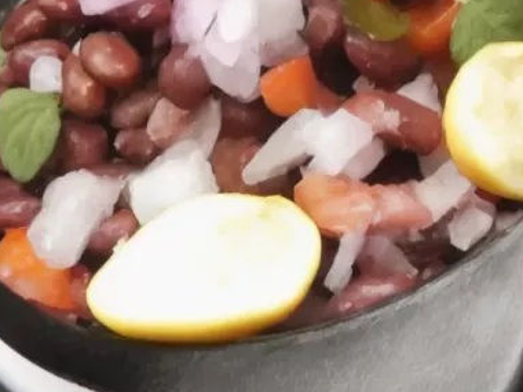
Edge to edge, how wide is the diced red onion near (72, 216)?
1.0 cm
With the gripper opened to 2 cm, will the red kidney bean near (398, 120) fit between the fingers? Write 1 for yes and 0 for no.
1
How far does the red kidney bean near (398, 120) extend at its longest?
1.6 cm
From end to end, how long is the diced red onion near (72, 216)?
1.6 cm
